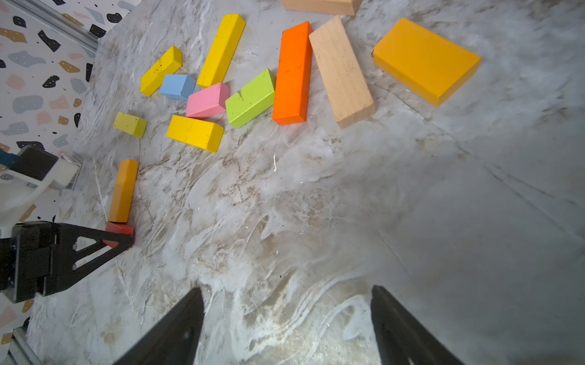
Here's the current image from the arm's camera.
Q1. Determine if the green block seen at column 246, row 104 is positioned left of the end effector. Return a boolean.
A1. true

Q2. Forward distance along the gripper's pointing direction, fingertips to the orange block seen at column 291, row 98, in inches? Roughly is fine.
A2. about 5 inches

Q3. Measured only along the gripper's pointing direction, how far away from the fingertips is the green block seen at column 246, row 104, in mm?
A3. about 157 millimeters

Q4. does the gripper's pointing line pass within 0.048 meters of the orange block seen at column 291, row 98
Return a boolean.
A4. false

